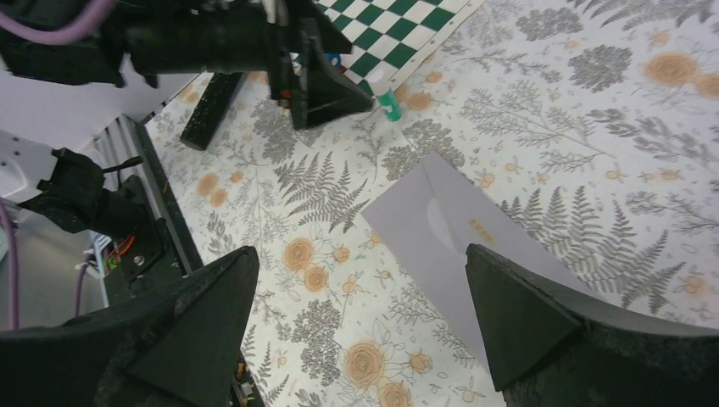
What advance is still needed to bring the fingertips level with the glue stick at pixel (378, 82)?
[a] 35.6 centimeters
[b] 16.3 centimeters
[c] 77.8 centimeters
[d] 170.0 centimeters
a

